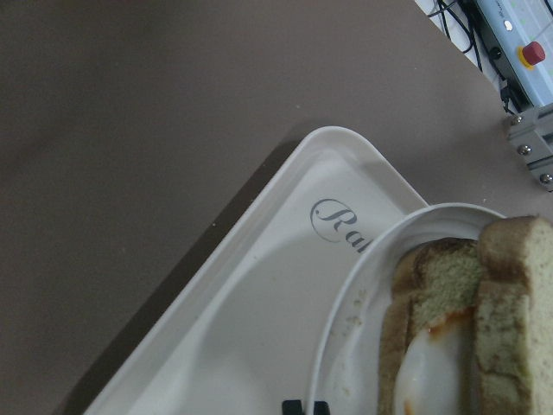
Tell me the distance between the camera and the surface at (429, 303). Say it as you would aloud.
seventeen centimetres
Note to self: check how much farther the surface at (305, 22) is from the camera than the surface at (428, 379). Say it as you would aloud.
nine centimetres
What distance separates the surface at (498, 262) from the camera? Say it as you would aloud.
fifteen centimetres
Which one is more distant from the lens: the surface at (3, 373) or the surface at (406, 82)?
the surface at (406, 82)
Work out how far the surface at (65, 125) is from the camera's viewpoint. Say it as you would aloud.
seventeen centimetres
